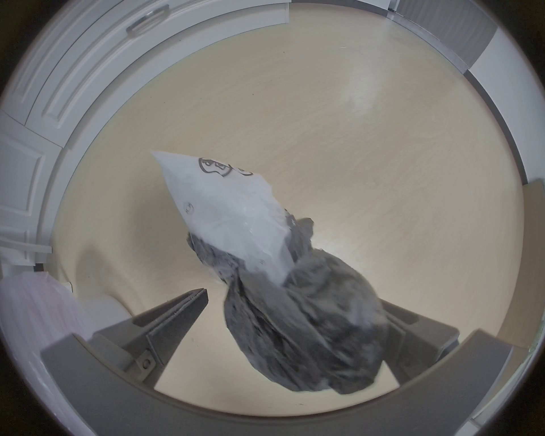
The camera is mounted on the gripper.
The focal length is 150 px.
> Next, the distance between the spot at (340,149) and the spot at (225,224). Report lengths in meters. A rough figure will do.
0.17m
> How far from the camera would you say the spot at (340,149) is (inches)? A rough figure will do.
Its depth is about 7in.
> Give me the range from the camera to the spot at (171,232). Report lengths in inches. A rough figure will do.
Looks like 7in.
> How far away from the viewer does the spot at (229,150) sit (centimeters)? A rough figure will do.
About 18cm.
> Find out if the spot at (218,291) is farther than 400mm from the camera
no
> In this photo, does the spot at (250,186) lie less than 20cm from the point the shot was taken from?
yes
